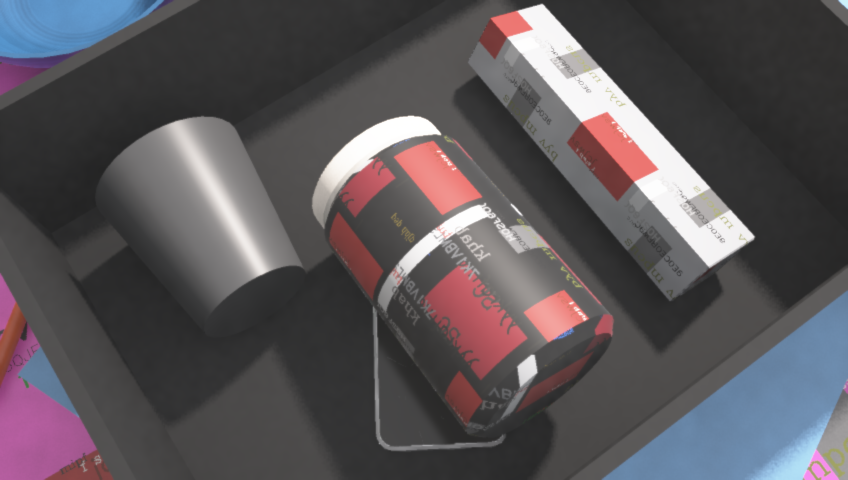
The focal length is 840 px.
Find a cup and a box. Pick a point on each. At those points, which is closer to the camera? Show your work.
Cup: at (202, 223), depth ≈ 41.7 cm
Box: at (608, 150), depth ≈ 46.1 cm
Comparison: 41.7 < 46.1
Closer: cup
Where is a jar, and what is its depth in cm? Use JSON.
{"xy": [459, 275], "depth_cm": 37.9}
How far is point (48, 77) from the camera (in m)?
0.403
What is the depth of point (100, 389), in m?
0.373
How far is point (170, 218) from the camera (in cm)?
41.9
